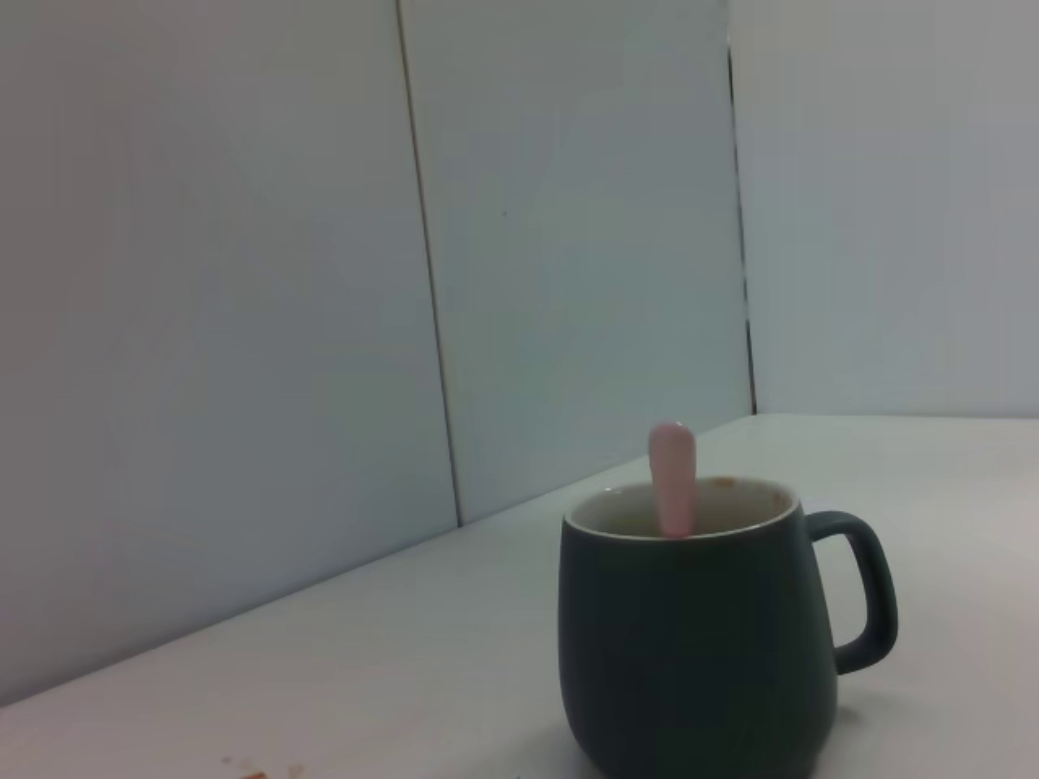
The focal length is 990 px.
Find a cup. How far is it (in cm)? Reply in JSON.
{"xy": [702, 638], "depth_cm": 29.6}
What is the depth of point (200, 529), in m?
0.527
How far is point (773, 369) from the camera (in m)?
0.910
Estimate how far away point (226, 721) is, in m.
0.416
